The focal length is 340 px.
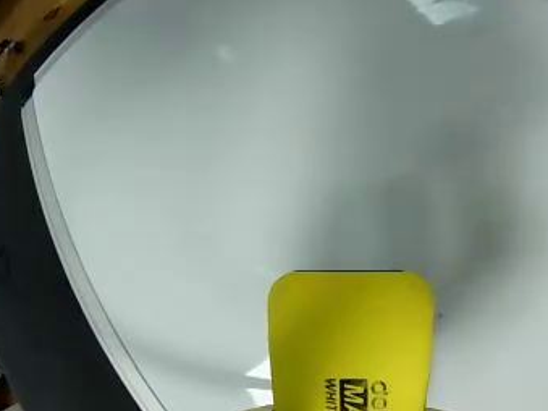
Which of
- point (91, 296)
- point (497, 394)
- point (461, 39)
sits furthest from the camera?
point (91, 296)

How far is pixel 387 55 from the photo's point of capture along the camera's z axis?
160mm

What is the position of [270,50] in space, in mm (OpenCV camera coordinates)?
(-5, -84, 174)

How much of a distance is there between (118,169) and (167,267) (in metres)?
0.067

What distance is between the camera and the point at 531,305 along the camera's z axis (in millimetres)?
129

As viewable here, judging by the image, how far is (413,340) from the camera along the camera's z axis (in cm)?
8.6

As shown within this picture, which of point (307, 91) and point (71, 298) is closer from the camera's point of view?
point (307, 91)

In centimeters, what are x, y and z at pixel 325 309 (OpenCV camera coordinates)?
(1.4, 2.9, 9.3)

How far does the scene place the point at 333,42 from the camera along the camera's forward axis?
0.547 feet

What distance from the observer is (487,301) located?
0.443 ft

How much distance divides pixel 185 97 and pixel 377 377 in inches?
6.59

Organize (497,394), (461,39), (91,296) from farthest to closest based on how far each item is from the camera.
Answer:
(91,296)
(461,39)
(497,394)

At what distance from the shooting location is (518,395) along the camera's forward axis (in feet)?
0.407

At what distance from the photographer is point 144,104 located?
7.43 inches

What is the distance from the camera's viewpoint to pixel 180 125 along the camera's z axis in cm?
18.1

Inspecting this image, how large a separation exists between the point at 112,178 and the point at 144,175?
0.025 metres

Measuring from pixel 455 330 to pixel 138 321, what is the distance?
170 millimetres

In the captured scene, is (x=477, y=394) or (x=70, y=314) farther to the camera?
(x=70, y=314)

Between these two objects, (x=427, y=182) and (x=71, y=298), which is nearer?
(x=427, y=182)

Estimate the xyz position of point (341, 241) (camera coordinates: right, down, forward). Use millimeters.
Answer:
(31, 17, 155)

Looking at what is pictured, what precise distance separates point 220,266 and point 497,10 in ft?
0.705

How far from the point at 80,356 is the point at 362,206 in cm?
20.1

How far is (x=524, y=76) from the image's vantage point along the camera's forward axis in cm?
14.1
